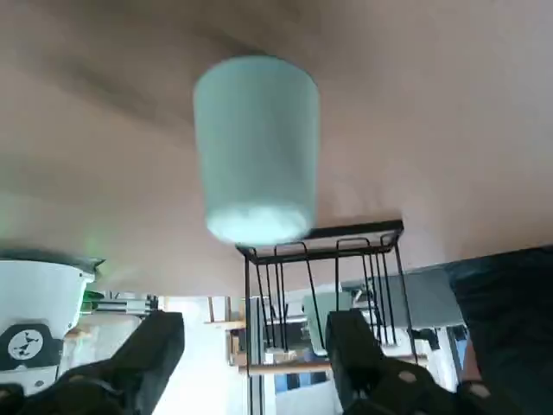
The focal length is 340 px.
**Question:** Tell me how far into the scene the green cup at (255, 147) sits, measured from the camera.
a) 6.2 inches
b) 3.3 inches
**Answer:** a) 6.2 inches

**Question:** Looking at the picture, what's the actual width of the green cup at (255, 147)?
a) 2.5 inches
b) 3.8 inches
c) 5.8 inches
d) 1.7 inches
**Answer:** a) 2.5 inches

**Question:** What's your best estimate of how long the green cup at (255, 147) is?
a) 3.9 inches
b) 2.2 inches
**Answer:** a) 3.9 inches

